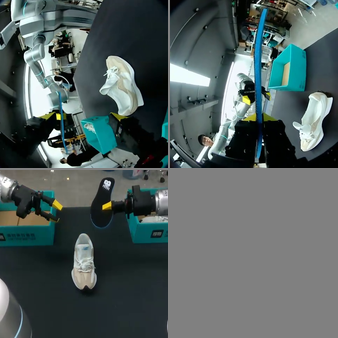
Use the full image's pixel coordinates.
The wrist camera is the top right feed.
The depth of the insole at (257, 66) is 0.08m.
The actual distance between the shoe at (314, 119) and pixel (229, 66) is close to 5.18m.
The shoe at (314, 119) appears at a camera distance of 0.22m.
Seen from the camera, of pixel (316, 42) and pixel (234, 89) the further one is pixel (234, 89).
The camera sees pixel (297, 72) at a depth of 0.38m.
